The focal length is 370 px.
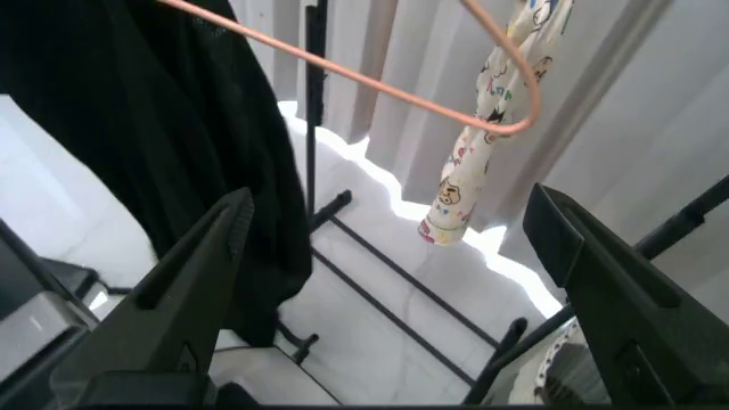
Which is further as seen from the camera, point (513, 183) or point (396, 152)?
point (396, 152)

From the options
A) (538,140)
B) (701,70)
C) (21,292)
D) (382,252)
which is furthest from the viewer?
(382,252)

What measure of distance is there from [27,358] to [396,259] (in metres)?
1.03

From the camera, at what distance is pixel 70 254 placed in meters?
1.13

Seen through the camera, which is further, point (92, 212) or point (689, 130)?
point (92, 212)

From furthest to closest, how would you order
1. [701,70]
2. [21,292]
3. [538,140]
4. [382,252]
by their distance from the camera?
1. [382,252]
2. [538,140]
3. [701,70]
4. [21,292]

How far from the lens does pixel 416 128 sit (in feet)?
4.18

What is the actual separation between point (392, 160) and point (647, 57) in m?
0.85

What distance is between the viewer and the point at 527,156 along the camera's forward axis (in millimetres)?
1055

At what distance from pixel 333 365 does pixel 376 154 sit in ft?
2.60

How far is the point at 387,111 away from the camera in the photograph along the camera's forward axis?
4.371 ft

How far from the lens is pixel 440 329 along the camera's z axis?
113.3 cm

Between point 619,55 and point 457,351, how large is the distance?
86.5 centimetres

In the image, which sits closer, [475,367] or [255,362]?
[255,362]

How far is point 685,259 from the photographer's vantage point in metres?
0.87

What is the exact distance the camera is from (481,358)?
1.10m

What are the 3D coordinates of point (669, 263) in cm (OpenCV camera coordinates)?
(76.8, 14.7, 90.2)

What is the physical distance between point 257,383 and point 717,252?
3.468 ft

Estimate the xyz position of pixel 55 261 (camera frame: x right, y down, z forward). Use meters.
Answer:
(-0.930, 0.172, 1.103)

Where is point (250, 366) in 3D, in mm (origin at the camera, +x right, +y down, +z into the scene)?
(-240, 348, 790)

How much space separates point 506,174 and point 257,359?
0.87m

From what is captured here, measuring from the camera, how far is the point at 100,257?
1136 millimetres

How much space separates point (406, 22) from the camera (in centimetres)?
108.7
